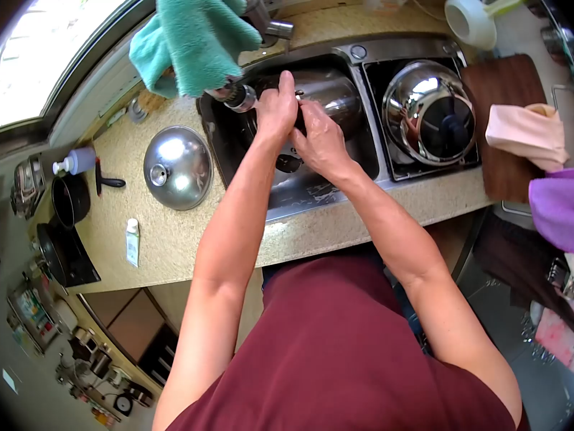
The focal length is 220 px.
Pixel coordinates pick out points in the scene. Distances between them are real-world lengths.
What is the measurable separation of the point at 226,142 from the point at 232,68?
0.42 metres

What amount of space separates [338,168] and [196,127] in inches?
14.18

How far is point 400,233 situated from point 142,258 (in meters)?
0.76

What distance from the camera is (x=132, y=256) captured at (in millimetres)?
634

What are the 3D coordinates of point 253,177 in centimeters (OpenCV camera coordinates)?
(-4.6, -5.2, 29.8)

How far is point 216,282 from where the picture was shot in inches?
11.05

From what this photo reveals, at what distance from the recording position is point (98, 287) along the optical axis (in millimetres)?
774

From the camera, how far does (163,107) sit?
455 mm

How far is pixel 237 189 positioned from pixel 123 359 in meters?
1.98

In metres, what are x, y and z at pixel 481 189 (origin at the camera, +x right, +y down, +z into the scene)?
(0.527, -0.075, 0.426)

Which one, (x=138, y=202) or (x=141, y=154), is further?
(x=138, y=202)

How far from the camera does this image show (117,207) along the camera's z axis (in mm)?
584

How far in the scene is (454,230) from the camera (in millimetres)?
846

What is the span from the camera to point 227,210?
291mm

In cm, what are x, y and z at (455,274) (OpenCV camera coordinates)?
(61.7, 21.2, 61.7)

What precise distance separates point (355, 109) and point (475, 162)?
1.178 ft

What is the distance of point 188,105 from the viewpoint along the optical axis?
45.1 centimetres

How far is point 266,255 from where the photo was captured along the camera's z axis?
0.57 m

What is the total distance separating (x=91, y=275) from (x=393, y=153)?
1.34m
